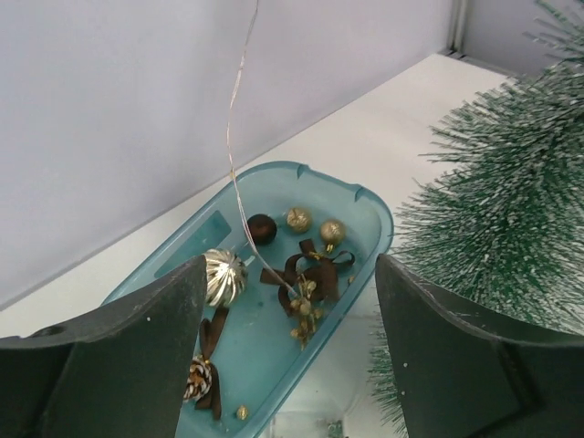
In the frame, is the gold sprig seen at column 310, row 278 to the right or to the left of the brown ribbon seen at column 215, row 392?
right
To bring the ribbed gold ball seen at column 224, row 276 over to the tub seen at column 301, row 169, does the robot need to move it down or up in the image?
up
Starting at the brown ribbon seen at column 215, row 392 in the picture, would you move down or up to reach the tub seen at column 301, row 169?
up
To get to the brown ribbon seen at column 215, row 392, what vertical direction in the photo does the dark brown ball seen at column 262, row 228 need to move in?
down
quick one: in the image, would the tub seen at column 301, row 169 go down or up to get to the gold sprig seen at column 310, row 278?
down
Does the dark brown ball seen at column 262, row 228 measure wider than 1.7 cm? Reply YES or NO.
YES
